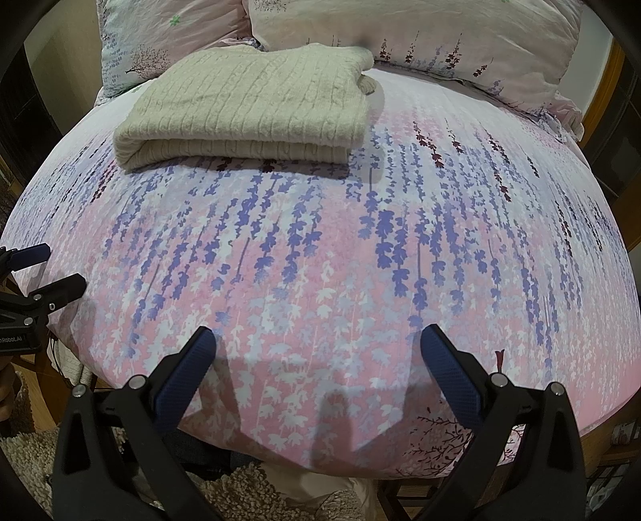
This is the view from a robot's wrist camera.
| depth to the spot at pixel (495, 311) | 120 millimetres |
| the spot at pixel (216, 92) observed depth | 142 millimetres |
| farther of the spot at pixel (412, 84) and the spot at pixel (168, 233) | the spot at pixel (412, 84) |
